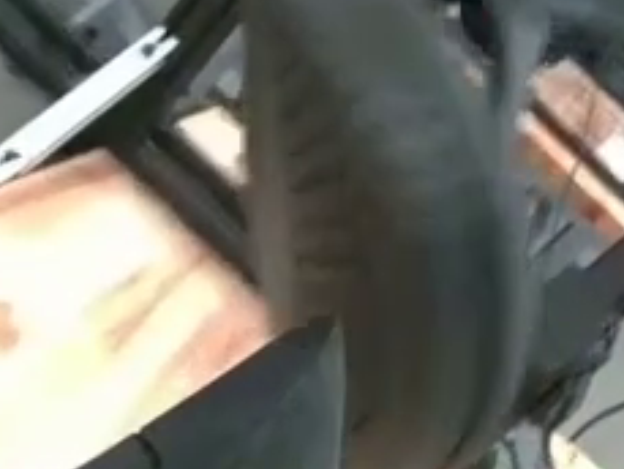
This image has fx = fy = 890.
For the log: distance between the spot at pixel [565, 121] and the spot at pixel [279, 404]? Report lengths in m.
approx 1.756 meters
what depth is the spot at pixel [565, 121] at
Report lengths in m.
I'd say 1.744 meters.
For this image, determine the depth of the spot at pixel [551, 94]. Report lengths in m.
About 1.779 meters from the camera.
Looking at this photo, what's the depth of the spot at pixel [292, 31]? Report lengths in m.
About 0.133 meters.
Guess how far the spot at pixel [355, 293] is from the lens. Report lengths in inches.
Around 5.1 inches.
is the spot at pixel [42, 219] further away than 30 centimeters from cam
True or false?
True
